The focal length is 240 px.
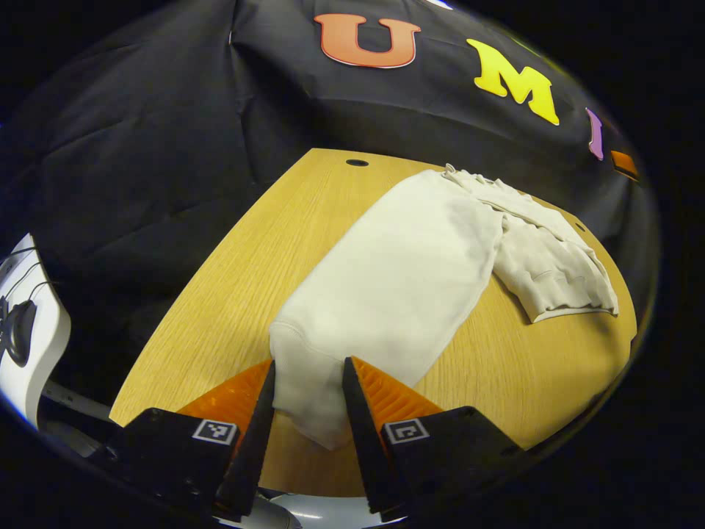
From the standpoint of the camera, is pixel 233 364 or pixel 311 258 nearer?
pixel 233 364

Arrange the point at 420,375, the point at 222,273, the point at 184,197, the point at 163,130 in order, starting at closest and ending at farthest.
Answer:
the point at 420,375, the point at 222,273, the point at 163,130, the point at 184,197

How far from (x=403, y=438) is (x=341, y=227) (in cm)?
24.1

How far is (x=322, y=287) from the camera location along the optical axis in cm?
17.7

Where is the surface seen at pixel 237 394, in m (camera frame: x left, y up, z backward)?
(0.051, -0.069, -0.084)

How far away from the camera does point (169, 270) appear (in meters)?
0.56

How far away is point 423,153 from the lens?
1.924 ft

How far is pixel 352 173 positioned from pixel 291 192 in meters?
0.16

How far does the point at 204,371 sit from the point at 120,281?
0.63 meters

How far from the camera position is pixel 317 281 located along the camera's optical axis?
18.0 cm

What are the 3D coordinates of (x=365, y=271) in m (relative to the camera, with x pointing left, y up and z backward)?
(-0.011, -0.007, -0.197)

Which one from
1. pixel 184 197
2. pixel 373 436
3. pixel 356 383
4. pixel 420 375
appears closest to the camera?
pixel 373 436

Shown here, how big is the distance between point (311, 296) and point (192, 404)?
0.382 ft

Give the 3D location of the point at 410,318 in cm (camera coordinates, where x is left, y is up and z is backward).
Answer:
(-4.5, -4.5, -16.9)

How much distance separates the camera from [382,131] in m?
0.56

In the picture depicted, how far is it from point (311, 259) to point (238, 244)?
8.0 centimetres

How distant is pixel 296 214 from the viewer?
0.28 meters

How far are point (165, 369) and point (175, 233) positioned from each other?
0.59 m

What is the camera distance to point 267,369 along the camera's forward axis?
114 millimetres

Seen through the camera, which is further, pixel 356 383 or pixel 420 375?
pixel 420 375

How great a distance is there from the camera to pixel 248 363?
5.13 inches

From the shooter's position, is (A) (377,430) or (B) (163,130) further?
(B) (163,130)

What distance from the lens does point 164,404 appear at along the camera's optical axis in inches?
3.48
